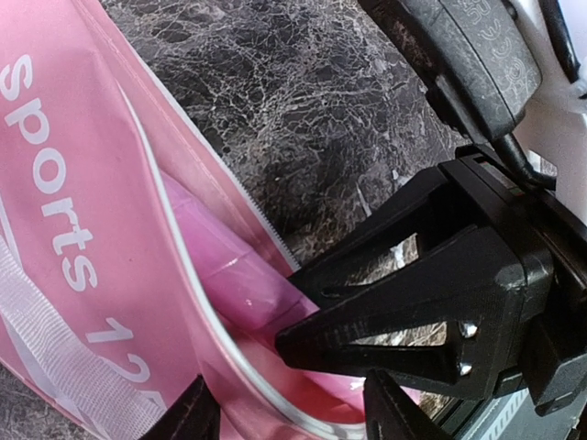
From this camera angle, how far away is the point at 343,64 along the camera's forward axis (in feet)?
0.570

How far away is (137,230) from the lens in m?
0.094

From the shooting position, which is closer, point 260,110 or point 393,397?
point 393,397

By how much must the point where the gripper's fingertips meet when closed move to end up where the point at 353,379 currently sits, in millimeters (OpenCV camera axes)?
(25, 11, 23)

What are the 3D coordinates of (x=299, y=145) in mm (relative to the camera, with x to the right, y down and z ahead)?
(7, -38, 157)

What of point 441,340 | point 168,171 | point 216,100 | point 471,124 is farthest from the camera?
point 441,340

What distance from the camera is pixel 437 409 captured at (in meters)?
0.186

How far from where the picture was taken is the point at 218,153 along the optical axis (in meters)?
0.140

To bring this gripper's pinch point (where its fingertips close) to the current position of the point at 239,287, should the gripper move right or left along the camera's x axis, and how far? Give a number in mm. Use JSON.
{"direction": "left", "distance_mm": 18}

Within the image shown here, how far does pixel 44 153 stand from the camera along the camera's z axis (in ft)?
0.289

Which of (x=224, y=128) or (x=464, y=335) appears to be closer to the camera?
(x=464, y=335)

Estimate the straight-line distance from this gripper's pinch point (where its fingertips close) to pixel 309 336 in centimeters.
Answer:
1.8

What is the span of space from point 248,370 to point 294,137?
0.383 feet

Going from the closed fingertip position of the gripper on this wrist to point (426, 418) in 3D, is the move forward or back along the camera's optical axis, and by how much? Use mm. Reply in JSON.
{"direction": "back", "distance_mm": 33}

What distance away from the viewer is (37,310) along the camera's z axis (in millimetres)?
93

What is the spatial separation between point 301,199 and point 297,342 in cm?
7.6

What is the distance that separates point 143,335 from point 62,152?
0.234 ft

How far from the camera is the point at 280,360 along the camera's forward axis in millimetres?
119

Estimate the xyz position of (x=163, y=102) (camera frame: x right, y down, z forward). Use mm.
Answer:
(-48, -46, 111)

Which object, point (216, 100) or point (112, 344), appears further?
point (216, 100)

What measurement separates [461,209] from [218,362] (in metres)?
0.090

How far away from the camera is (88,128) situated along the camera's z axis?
0.298ft

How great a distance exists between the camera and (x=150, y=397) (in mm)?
103

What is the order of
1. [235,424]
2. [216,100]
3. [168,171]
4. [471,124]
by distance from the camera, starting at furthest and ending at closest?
[216,100]
[168,171]
[235,424]
[471,124]

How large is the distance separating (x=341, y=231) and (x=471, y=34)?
0.123 meters

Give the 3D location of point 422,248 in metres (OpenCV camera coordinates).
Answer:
(0.054, 0.011, 0.115)

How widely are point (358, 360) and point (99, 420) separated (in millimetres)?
106
